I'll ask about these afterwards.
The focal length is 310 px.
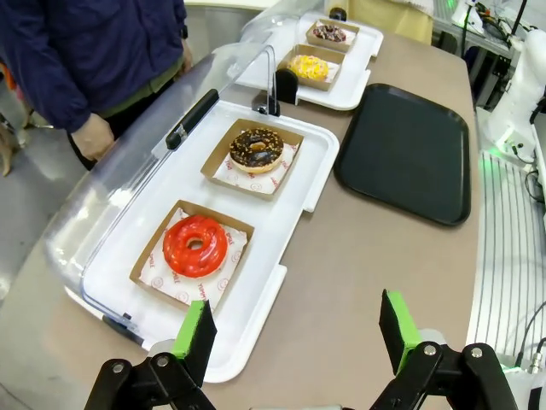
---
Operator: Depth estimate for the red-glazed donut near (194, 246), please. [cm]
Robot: About 43 centimeters
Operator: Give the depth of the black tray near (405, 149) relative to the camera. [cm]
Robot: About 57 centimeters
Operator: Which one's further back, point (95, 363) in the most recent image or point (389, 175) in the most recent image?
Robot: Point (389, 175) in the most recent image
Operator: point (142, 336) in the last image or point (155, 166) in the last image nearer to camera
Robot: Point (155, 166) in the last image
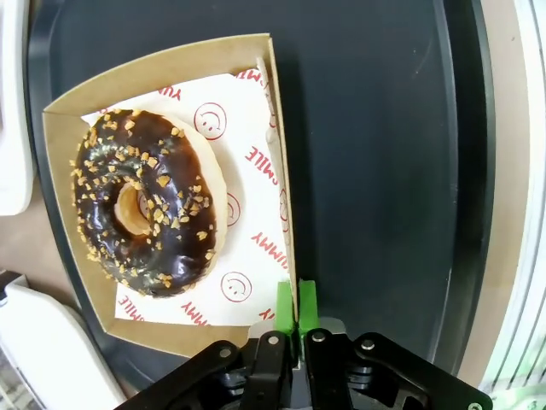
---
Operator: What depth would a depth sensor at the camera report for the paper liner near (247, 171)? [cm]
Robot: About 14 centimeters
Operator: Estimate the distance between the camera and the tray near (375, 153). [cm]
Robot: About 13 centimeters
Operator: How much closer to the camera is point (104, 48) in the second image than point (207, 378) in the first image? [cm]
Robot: 18 centimeters
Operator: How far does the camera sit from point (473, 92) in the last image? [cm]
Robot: About 11 centimeters
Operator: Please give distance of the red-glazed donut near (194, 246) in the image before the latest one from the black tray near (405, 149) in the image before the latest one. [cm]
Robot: About 43 centimeters
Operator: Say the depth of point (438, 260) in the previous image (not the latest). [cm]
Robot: About 44 centimeters
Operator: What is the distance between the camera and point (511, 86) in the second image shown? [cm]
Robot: About 10 centimeters
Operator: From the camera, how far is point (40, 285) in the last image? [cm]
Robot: About 24 centimeters
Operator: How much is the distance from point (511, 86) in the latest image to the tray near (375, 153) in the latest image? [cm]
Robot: About 8 centimeters
